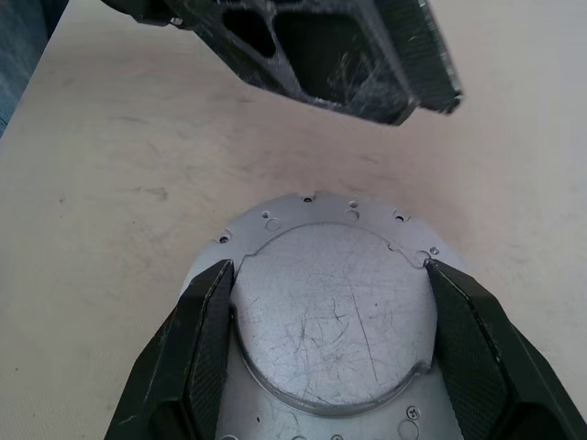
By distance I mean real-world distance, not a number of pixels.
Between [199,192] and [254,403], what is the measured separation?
0.090 m

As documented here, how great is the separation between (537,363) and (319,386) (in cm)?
4.4

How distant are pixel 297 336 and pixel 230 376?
1.9cm

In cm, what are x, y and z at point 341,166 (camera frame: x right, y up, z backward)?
(2.3, 2.3, -15.9)

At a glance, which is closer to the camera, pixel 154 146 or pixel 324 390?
pixel 324 390

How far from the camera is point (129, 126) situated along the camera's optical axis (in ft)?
0.561

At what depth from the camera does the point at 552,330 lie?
0.117 metres

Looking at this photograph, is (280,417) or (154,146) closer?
(280,417)

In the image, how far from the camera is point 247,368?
3.53 inches

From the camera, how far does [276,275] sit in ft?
0.329

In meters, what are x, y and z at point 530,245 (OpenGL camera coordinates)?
(0.091, -0.010, -0.135)

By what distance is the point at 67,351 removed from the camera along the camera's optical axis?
0.359 feet

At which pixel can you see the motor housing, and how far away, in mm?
(330, 311), 92 mm

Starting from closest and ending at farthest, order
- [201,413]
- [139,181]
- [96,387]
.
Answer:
[201,413] → [96,387] → [139,181]

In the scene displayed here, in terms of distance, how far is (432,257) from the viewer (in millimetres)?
104

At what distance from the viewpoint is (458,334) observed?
0.267 ft

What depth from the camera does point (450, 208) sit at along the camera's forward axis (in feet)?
0.481
